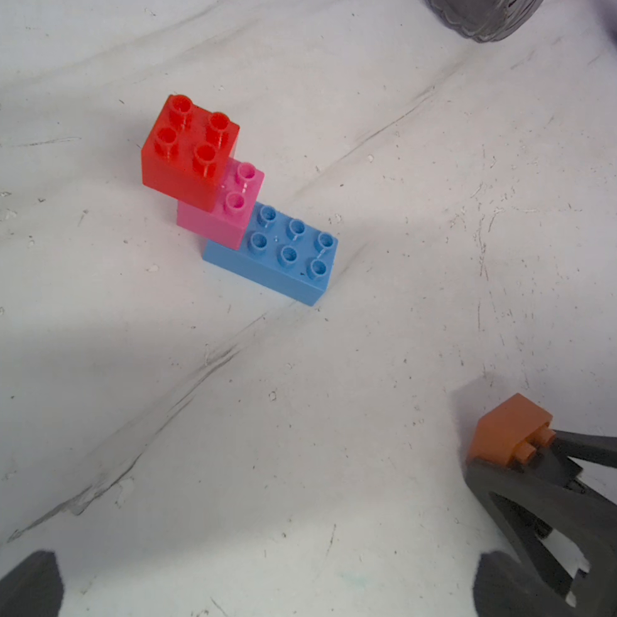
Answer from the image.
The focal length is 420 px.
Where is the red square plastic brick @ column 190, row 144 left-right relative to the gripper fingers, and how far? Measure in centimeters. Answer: 3.4 cm left
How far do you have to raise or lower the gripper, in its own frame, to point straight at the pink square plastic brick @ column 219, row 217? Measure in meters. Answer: 0.048 m up
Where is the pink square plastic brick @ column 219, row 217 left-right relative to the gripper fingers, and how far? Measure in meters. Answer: 0.023 m left
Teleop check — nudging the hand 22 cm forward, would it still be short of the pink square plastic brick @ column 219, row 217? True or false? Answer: false
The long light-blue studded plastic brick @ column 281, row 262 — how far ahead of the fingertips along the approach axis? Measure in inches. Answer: about 5.5 in
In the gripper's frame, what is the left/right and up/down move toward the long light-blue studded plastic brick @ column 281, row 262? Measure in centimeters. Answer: 0.4 cm right / 2.5 cm up
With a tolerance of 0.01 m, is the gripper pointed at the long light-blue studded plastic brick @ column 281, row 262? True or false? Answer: false
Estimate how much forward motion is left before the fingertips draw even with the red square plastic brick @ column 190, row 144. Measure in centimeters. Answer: about 12.4 cm
